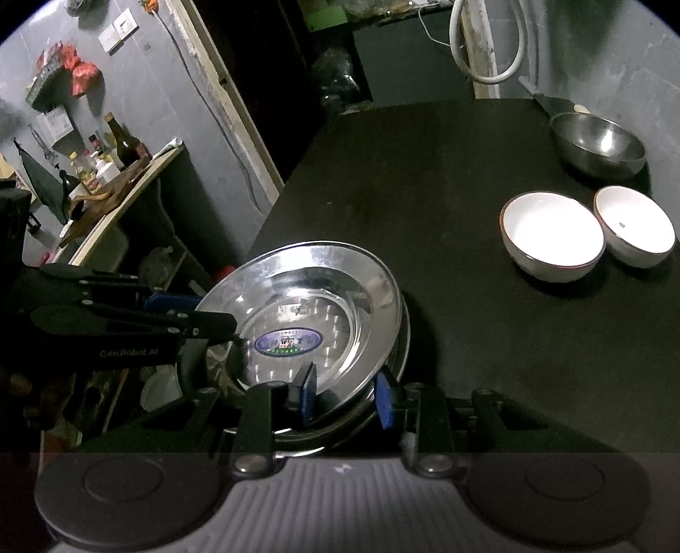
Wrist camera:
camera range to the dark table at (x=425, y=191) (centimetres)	32
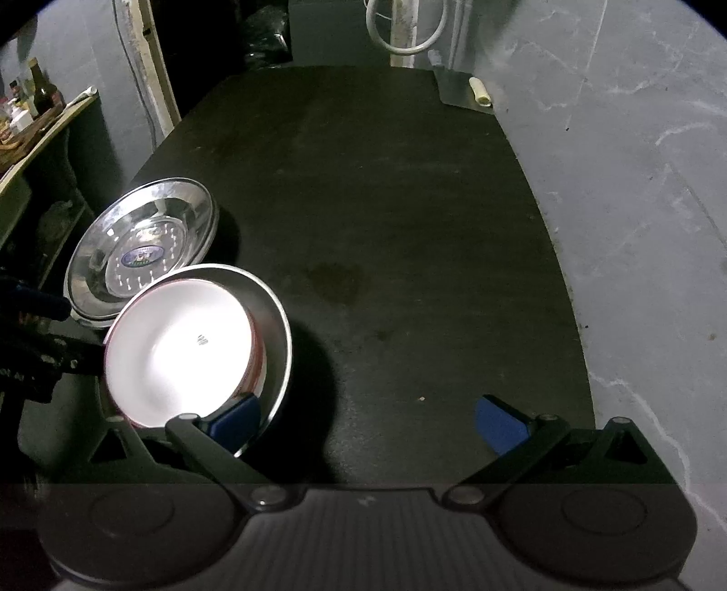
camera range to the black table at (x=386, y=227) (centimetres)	28
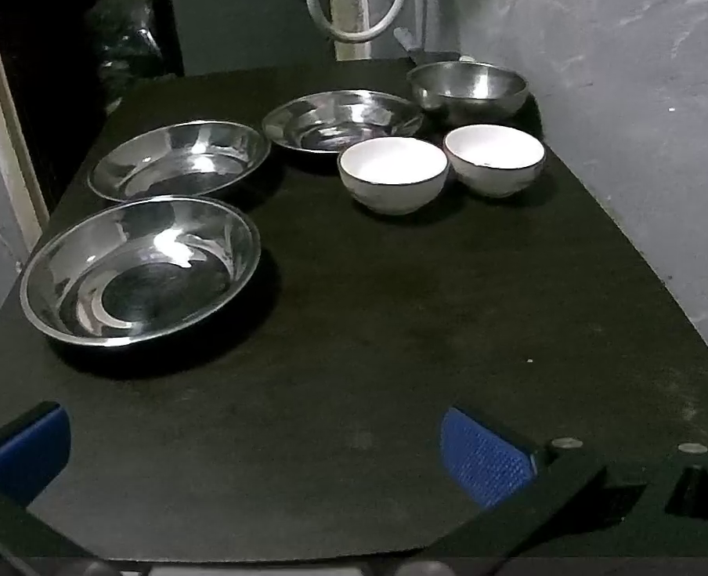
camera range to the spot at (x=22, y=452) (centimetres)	9
